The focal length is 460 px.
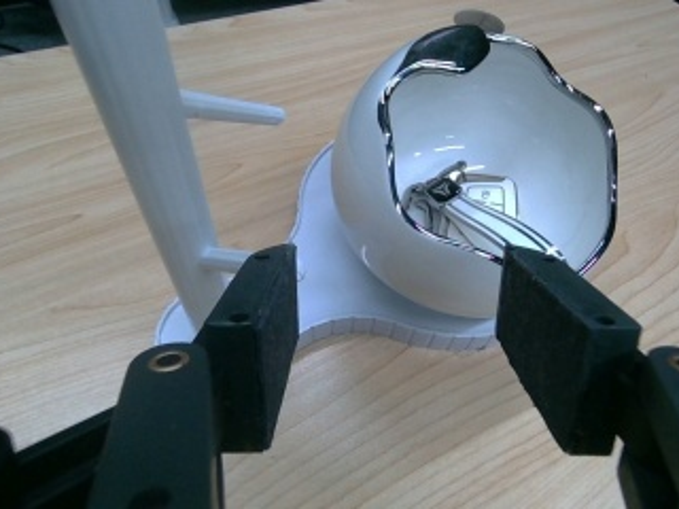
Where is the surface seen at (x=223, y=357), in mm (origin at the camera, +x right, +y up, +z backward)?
(-18, -16, -73)

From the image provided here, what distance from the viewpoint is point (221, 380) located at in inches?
2.94

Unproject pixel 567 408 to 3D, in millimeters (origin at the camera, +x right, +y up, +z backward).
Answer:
(39, -26, -77)

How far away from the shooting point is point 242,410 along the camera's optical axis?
0.08 meters

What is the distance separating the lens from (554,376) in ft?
0.26

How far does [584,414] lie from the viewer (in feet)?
0.24

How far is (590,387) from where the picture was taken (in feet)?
0.24

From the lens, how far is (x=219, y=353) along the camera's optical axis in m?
0.07

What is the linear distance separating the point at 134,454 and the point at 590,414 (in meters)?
0.07

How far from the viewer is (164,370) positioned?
0.215 feet

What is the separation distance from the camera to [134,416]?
5.7 cm

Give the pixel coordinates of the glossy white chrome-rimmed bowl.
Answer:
(482, 174)
